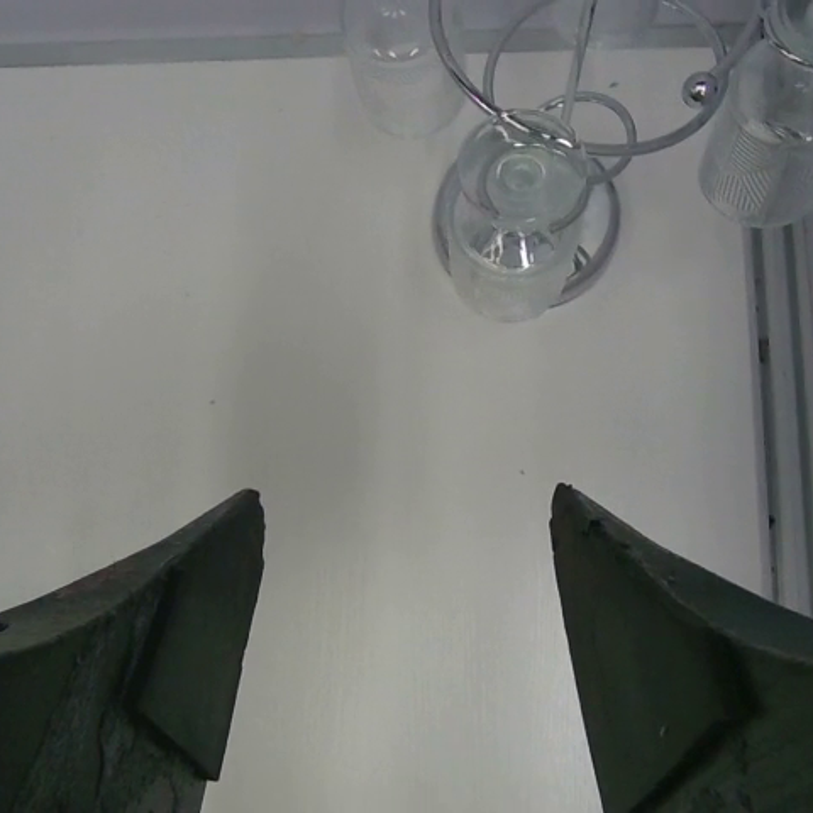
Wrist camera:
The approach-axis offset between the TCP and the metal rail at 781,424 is 22.6 centimetres.
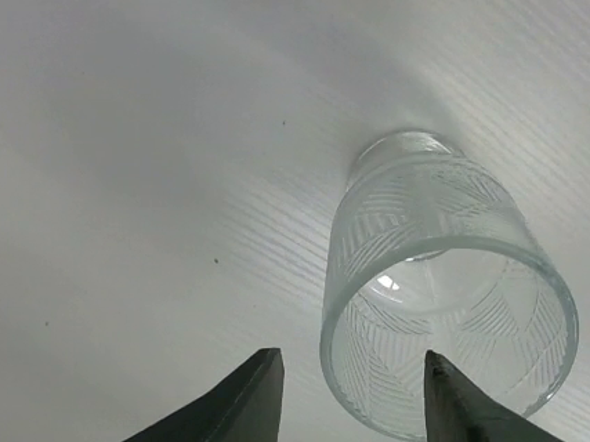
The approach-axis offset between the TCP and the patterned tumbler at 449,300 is 8.7 centimetres.
